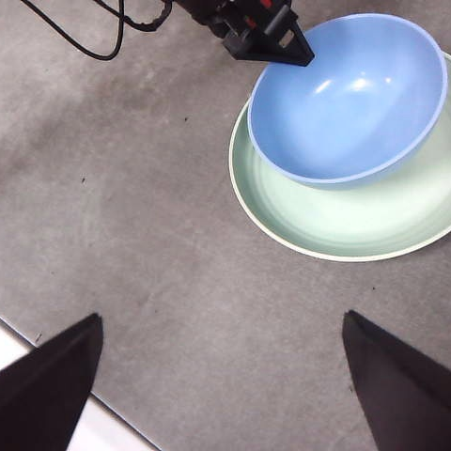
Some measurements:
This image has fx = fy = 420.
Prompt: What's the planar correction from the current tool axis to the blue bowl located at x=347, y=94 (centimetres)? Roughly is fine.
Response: The in-plane displacement from the gripper axis to the blue bowl located at x=347, y=94 amounts to 10 centimetres to the right and 4 centimetres up.

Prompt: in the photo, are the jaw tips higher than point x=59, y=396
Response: Yes.

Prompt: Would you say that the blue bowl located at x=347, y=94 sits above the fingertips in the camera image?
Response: Yes.

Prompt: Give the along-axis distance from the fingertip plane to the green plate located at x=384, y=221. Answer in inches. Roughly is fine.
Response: The approach depth from the fingertips to the green plate located at x=384, y=221 is about 8 inches.

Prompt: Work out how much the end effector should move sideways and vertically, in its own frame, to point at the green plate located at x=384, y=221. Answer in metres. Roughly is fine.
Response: In gripper coordinates, pointing the fingers straight at the green plate located at x=384, y=221 calls for a shift of 0.12 metres to the right and 0.04 metres down.

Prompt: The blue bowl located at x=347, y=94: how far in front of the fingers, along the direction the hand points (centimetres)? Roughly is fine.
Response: The forward distance from the fingertips along the approach axis to the blue bowl located at x=347, y=94 is 27 centimetres.

